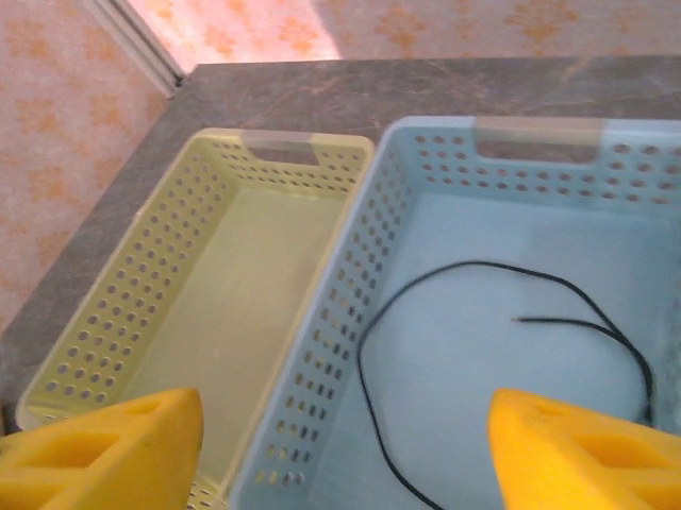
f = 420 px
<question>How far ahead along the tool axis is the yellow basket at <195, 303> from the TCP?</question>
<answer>280 mm</answer>
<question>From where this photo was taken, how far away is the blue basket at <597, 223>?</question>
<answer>306 mm</answer>
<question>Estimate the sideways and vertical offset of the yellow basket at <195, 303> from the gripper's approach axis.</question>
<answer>149 mm left, then 155 mm down</answer>
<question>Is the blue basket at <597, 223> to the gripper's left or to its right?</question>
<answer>right</answer>
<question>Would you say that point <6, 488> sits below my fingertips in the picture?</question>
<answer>yes</answer>
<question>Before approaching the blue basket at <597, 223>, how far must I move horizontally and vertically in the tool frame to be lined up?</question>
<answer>187 mm right, then 43 mm down</answer>
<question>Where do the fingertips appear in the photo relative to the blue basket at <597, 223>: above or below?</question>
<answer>below</answer>
